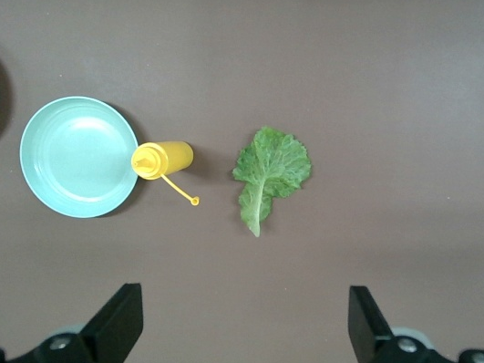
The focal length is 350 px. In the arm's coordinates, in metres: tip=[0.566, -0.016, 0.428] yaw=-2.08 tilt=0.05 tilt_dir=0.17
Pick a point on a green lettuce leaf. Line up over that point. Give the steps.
Green lettuce leaf: at (270, 169)
Where the gripper would land: (271, 183)
Error right in the picture ≈ -0.003 m
Error up in the picture ≈ 0.024 m
Picture right, in the arm's axes = (cos(yaw), sin(yaw)) = (cos(-2.08), sin(-2.08)) = (-0.487, -0.873)
Picture up, in the arm's axes = (-sin(yaw), cos(yaw)) = (0.873, -0.487)
Move = error right × picture right + error up × picture up = -0.003 × (-0.487, -0.873) + 0.024 × (0.873, -0.487) = (0.022, -0.009) m
Goal = tip + move = (0.566, -0.016) + (0.022, -0.009) = (0.588, -0.025) m
Distance to move = √(0.022² + (-0.009)²) = 0.024 m
Lined up before the move (within 0.02 m)? 0.024 ≥ 0.02, so no
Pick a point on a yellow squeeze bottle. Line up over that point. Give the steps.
Yellow squeeze bottle: at (165, 160)
Where the gripper would land: (271, 183)
Error right in the picture ≈ -0.134 m
Error up in the picture ≈ 0.047 m
Picture right, in the arm's axes = (cos(yaw), sin(yaw)) = (cos(-2.08), sin(-2.08)) = (-0.487, -0.873)
Picture up, in the arm's axes = (-sin(yaw), cos(yaw)) = (0.873, -0.487)
Move = error right × picture right + error up × picture up = -0.134 × (-0.487, -0.873) + 0.047 × (0.873, -0.487) = (0.106, 0.094) m
Goal = tip + move = (0.566, -0.016) + (0.106, 0.094) = (0.672, 0.078) m
Distance to move = √(0.106² + 0.094²) = 0.142 m
Lined up before the move (within 0.02 m)? 0.142 ≥ 0.02, so no
